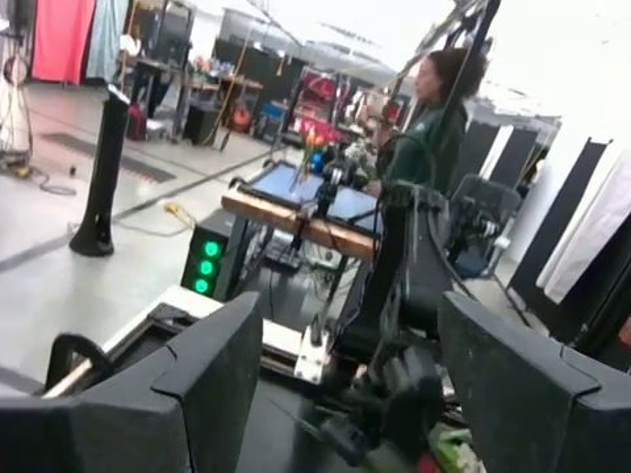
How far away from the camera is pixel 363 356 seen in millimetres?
748

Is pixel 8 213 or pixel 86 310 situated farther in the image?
pixel 8 213

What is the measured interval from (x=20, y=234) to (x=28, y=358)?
46.48 inches

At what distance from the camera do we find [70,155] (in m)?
4.12

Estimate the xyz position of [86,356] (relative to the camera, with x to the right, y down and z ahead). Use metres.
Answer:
(-0.351, 0.184, 0.646)

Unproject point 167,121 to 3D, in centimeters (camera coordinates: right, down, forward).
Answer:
(-202.2, -157.2, 582.3)

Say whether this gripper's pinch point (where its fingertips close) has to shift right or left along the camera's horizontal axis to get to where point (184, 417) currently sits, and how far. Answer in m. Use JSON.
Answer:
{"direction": "left", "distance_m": 0.029}

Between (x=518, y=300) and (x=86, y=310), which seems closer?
(x=86, y=310)

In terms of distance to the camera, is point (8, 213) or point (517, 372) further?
point (8, 213)

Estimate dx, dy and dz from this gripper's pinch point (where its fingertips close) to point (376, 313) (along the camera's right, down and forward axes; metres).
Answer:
(0.095, 0.113, 0.628)

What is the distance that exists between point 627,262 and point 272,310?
2.00 meters

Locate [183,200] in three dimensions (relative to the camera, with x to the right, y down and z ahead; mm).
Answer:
(-1242, -340, 4009)

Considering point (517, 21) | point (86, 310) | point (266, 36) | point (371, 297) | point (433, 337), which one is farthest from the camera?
point (266, 36)

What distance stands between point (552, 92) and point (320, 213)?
430.9 cm

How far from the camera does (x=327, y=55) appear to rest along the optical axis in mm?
5498

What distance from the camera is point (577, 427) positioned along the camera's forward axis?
58 mm

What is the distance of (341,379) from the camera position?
790 mm

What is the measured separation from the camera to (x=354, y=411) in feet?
1.84

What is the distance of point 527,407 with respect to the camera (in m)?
0.07

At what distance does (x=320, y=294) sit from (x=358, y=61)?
12.225 feet

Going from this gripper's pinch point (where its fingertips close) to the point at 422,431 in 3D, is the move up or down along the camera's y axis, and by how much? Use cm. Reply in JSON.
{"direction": "down", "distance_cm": 19.2}

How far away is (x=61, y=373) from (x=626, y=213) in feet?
12.14

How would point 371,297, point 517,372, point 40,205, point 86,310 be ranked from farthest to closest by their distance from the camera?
point 40,205 > point 86,310 > point 371,297 > point 517,372

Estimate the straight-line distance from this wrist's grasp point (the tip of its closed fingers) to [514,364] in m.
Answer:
0.04

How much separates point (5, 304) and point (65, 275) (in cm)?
38.0

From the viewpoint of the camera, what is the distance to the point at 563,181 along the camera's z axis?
419.1 cm

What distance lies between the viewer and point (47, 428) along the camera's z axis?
3.5cm
